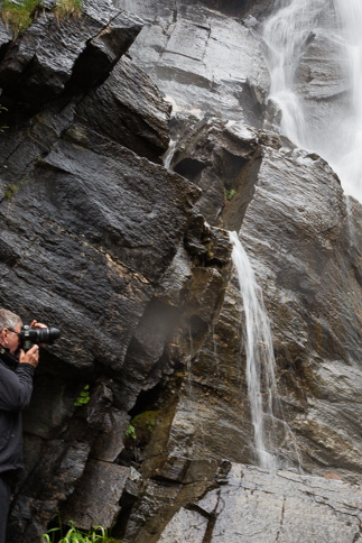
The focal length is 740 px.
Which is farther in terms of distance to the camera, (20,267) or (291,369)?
(291,369)

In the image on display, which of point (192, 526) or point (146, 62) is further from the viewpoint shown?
point (146, 62)

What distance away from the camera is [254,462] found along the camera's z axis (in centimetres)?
755

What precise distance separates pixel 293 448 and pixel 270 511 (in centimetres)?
153

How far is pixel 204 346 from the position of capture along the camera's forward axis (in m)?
8.15

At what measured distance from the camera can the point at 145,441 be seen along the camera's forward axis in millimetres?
7257

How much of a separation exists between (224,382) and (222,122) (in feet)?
15.2

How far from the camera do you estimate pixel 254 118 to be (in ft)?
46.8

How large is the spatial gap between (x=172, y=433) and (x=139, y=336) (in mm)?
1010

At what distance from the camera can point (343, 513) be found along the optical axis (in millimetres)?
6502

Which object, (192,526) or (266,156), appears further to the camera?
(266,156)

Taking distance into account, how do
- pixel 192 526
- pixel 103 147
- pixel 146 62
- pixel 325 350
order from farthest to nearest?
pixel 146 62 > pixel 325 350 > pixel 103 147 > pixel 192 526

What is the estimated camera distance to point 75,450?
6.44 meters

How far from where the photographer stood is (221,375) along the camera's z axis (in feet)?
26.2

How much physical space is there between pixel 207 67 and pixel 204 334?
26.1 ft

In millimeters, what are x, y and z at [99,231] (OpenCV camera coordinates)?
(-769, -380, 7101)

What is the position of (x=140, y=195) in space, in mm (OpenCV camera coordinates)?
(-398, -762, 7472)

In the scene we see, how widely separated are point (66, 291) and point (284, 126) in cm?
935

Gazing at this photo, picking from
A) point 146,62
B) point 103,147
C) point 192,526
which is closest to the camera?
point 192,526

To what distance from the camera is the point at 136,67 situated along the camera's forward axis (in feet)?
26.7

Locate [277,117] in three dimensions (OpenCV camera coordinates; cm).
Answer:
(199, -317, 1502)

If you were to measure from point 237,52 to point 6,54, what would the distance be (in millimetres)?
9614

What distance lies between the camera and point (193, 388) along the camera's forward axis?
7.76m
